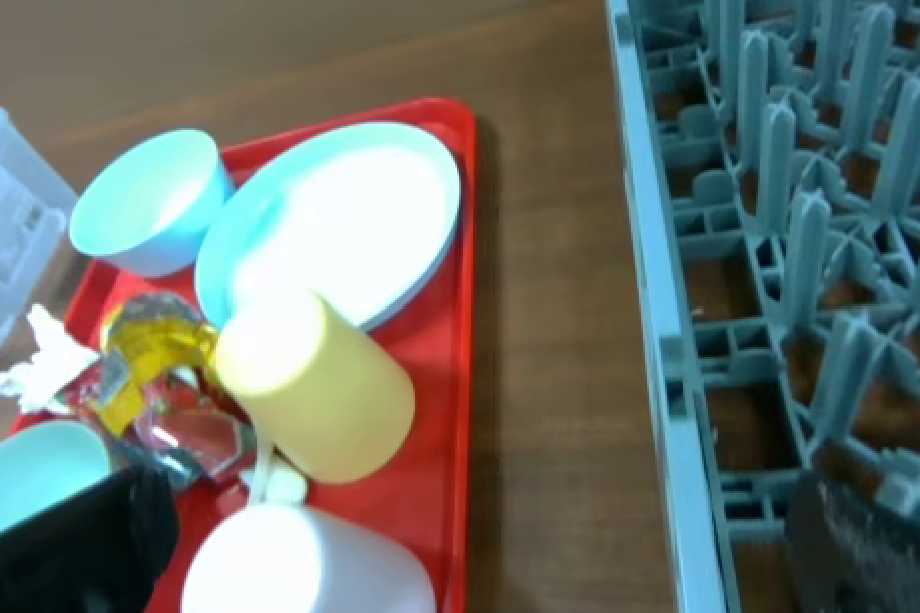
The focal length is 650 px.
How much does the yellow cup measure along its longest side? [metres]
Around 0.101 meters long.

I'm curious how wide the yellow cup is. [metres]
Something like 0.063 meters.

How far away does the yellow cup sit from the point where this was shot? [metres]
The depth is 0.277 meters.

